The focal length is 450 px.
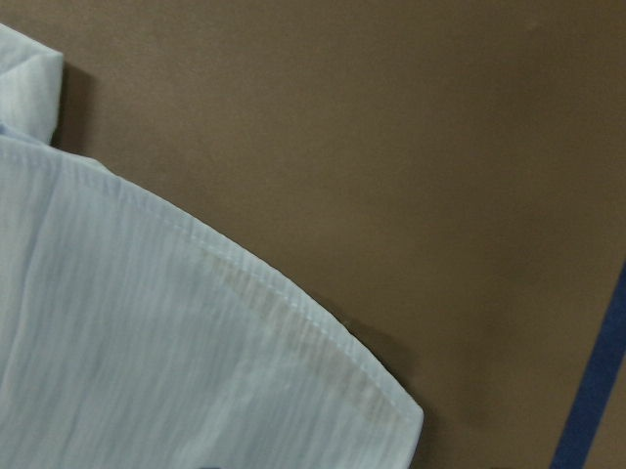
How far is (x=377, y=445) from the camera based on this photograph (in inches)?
6.23

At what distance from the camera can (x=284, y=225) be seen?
169mm

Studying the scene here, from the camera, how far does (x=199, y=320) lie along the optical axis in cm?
16.9

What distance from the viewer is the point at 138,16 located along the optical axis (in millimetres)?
179

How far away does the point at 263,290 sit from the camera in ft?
0.547

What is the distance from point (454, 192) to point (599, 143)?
0.167 feet

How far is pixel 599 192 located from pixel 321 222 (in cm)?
9.6

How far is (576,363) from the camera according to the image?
0.153 meters

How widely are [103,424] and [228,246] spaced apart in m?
0.083

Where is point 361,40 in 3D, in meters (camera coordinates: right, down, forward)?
(0.017, -0.071, 0.167)

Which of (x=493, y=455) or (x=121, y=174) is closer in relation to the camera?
(x=493, y=455)

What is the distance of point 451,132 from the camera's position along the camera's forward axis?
16.1cm

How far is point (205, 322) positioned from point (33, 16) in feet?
0.478

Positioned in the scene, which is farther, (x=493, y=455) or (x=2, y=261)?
(x=2, y=261)

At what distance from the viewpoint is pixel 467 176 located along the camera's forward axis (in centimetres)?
16.0

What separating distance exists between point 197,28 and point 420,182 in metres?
0.104

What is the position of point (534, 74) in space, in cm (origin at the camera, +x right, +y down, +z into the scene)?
(7.7, -5.5, 15.8)

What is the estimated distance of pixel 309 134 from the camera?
16.8cm

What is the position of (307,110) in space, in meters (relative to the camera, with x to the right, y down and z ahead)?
(-0.002, -0.046, 0.169)

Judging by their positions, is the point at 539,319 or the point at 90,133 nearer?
the point at 539,319
